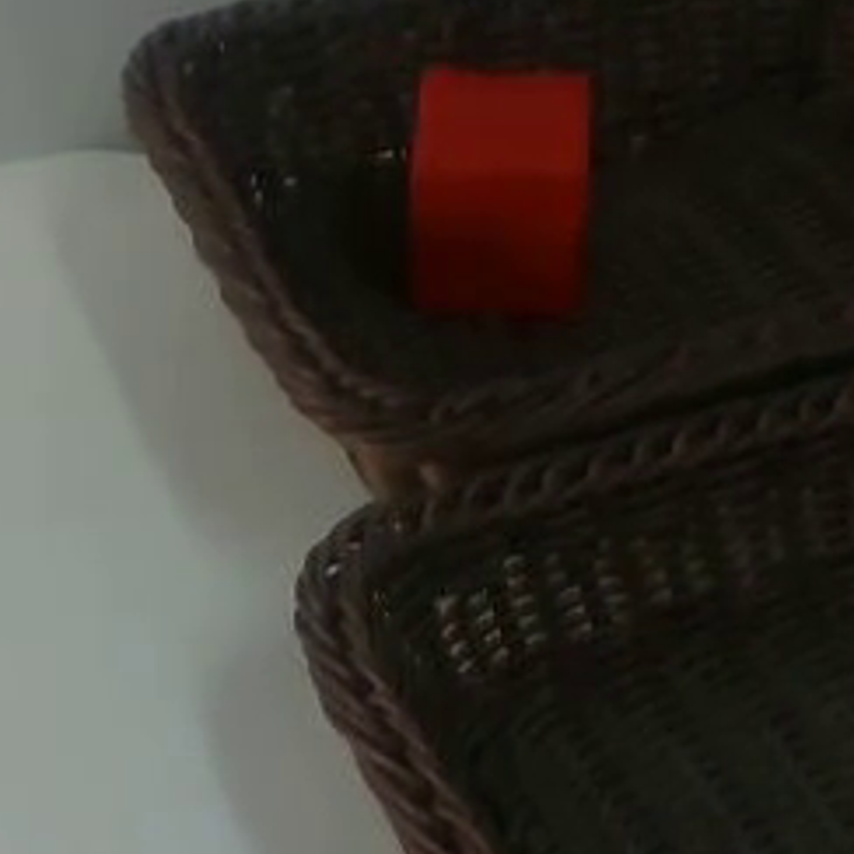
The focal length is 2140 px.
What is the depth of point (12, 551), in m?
0.584
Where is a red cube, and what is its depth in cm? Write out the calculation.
Position in the image: (505, 187)
Edges: (494, 312), (502, 71)
Span in pixels = √((502 − 494)² + (312 − 71)²) = 241 px
Actual span ≈ 6.8 cm
Distance = focal length × actual span ÷ span in pixels = 2140 × 6.8 ÷ 241 = 60.4 cm
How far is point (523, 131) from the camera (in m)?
0.595
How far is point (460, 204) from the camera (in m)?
0.592
